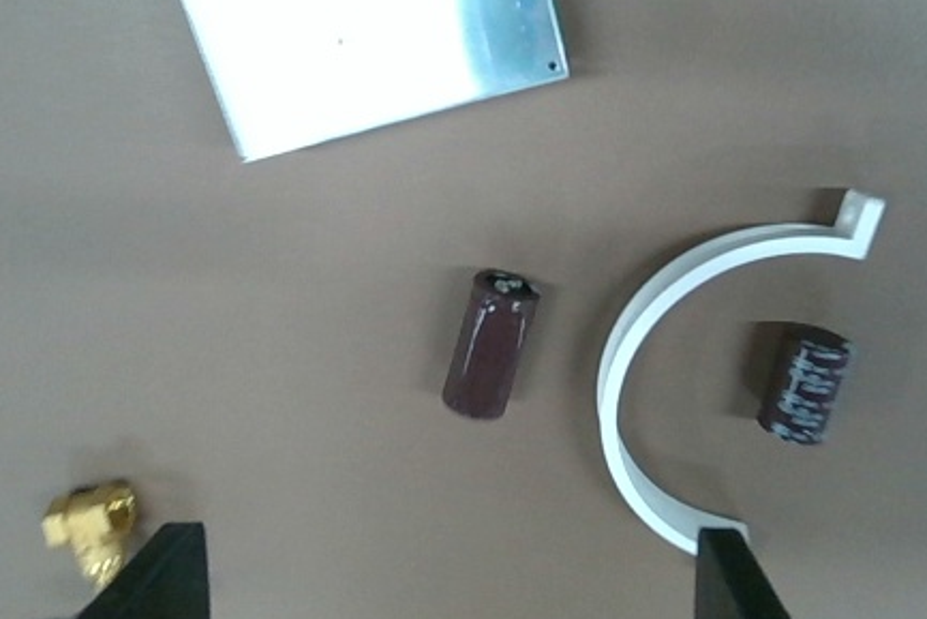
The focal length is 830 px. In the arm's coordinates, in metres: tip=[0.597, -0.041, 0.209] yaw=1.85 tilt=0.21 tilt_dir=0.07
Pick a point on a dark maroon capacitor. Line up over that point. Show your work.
Dark maroon capacitor: pixel (504, 300)
Going straight down, the gripper lands at: (500, 256)
Gap right in the image ~ 0.002 m
Gap up in the image ~ -0.013 m
Image right, in the arm's axes = (cos(yaw), sin(yaw)) = (cos(1.85), sin(1.85)) = (-0.276, 0.961)
Image up, in the arm's axes = (-sin(yaw), cos(yaw)) = (-0.961, -0.276)
Move = gap right * image right + gap up * image up = 0.002 * (-0.276, 0.961) + (-0.013) * (-0.961, -0.276) = (0.012, 0.006) m
New position = tip + move = (0.597, -0.041) + (0.012, 0.006) = (0.609, -0.035) m
Length of the move = sqrt(0.012**2 + 0.006**2) = 0.013 m
Lined up before the move (within 0.02 m)? 0.013 < 0.02, so yes
